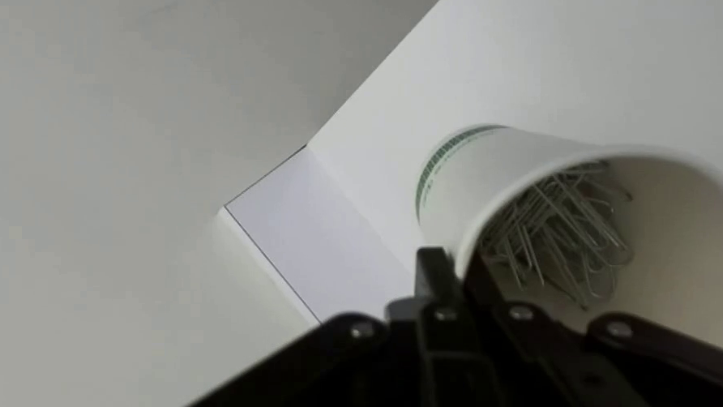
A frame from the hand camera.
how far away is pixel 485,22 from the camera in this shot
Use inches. I'd say 13 in.
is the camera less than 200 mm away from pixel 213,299 No
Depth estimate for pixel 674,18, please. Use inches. It's 11 in away.
